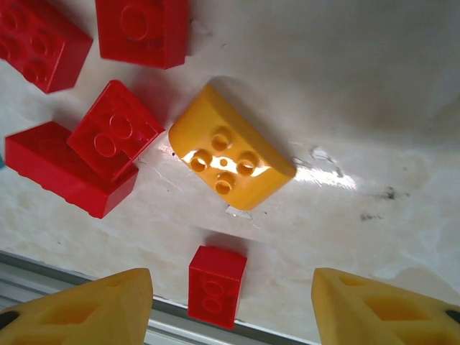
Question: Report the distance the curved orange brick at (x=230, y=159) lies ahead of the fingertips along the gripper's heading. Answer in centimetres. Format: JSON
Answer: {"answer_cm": 5.3}

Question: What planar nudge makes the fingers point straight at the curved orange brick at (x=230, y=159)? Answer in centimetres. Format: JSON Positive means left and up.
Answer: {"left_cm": 0.0, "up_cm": 2.2}

